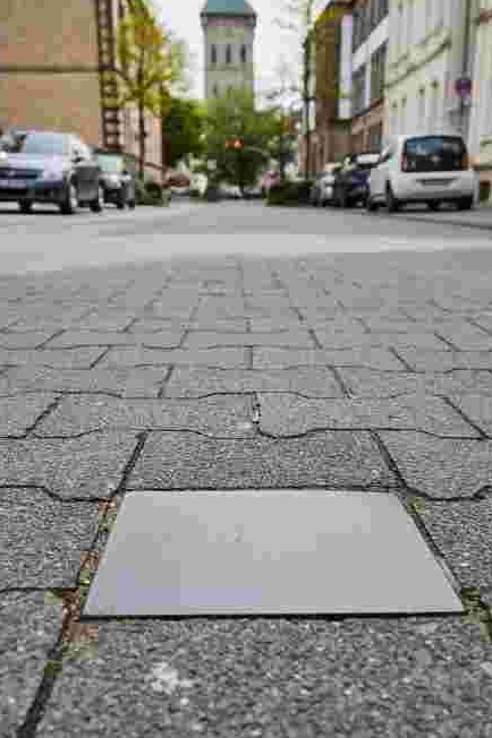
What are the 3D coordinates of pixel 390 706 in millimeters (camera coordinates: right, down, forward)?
(202, 471, 1047)

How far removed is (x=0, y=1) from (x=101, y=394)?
42750 millimetres

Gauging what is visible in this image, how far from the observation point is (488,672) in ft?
3.68

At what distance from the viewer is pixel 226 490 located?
1.84 meters

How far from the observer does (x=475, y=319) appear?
444 cm

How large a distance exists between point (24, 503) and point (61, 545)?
0.88ft

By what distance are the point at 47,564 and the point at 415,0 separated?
36111 millimetres

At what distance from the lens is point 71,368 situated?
3.19 m

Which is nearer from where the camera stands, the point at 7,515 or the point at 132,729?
the point at 132,729

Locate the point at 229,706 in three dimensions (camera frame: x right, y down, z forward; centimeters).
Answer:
(-2, 47, 105)

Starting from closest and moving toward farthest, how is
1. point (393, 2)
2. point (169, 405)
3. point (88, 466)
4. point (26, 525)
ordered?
point (26, 525) → point (88, 466) → point (169, 405) → point (393, 2)

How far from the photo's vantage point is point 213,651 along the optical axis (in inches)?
46.3

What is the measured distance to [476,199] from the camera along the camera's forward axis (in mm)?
23712

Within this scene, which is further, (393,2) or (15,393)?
(393,2)

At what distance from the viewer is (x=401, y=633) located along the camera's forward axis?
48.2 inches

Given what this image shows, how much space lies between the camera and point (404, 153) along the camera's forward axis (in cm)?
1908

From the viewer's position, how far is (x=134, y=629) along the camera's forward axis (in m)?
1.24

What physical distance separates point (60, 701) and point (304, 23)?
1710 inches

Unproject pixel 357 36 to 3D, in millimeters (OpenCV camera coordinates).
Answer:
(7062, -20873, 51055)

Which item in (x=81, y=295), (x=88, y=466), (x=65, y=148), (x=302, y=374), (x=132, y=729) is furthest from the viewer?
(x=65, y=148)

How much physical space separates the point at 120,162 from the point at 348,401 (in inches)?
1031

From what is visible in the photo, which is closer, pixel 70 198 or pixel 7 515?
pixel 7 515

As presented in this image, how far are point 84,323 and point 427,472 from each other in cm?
270
